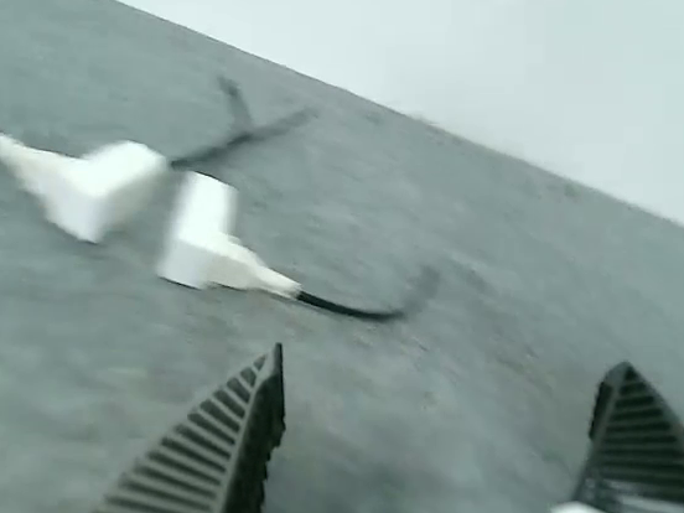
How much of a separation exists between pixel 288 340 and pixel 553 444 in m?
0.128

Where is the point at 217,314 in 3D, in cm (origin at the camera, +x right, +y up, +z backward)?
(-4.4, -2.0, -19.6)

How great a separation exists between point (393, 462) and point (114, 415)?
97 mm

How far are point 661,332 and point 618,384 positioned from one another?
0.254 m

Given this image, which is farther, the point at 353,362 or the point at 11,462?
the point at 353,362

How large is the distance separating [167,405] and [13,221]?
7.8 cm

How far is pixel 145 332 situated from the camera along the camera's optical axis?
0.594 ft

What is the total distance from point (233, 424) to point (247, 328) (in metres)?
0.102

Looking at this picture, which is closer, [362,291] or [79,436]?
[79,436]

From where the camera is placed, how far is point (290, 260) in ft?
0.728

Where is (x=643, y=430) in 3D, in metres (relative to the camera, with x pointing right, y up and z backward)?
(0.050, -0.029, -0.094)

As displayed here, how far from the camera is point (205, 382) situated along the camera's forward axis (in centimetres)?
18.1

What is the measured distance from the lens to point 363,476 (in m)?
0.192

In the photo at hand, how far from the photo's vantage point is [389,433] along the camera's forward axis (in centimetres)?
20.5

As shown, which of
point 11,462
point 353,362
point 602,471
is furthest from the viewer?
point 353,362

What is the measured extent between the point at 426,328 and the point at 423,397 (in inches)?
1.22

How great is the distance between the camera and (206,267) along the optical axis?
0.643 ft

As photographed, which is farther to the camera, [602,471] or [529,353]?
[529,353]

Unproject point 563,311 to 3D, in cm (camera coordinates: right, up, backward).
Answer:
(11.3, -2.8, -28.9)

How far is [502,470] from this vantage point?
223mm

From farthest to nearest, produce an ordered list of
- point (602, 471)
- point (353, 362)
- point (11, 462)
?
point (353, 362) > point (11, 462) > point (602, 471)

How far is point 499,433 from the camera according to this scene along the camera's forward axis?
231 mm

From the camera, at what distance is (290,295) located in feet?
0.701
